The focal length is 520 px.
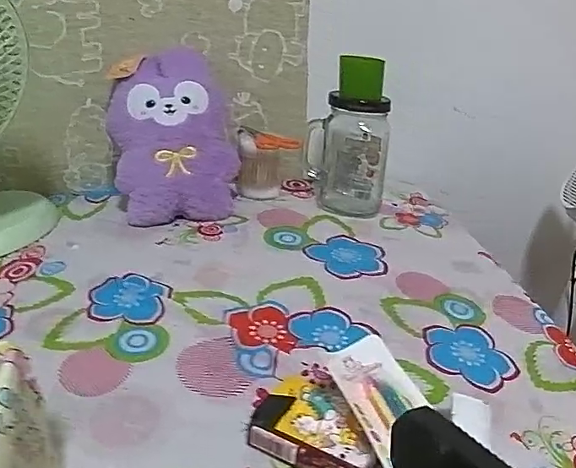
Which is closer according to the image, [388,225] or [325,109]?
[388,225]

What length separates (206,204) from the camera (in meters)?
0.573

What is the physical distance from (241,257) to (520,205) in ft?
1.892

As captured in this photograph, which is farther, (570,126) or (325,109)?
(570,126)

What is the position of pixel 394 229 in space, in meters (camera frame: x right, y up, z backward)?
(0.124, 0.009, -0.601)

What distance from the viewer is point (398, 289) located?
0.474m

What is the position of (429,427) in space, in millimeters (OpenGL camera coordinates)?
(26, -32, -84)

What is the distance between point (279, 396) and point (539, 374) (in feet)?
0.737

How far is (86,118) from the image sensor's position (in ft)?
2.087

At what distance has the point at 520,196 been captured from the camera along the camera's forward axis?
843 mm

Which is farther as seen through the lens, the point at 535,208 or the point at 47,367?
the point at 535,208

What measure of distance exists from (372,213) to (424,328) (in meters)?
0.228

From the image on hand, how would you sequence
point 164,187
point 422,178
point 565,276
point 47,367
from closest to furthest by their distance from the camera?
point 47,367 < point 164,187 < point 422,178 < point 565,276

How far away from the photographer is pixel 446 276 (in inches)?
19.90

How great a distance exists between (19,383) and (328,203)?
1.522 ft

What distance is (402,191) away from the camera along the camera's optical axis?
726 mm

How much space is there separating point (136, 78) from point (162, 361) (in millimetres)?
369

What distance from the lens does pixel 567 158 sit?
0.833 m

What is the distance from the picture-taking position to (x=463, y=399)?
0.303 meters

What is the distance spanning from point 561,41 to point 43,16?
76.1 centimetres

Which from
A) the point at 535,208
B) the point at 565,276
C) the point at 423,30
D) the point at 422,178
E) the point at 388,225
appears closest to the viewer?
the point at 388,225

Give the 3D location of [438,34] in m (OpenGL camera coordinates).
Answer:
(0.223, 0.297, -0.698)

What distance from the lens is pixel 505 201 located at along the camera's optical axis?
841 millimetres
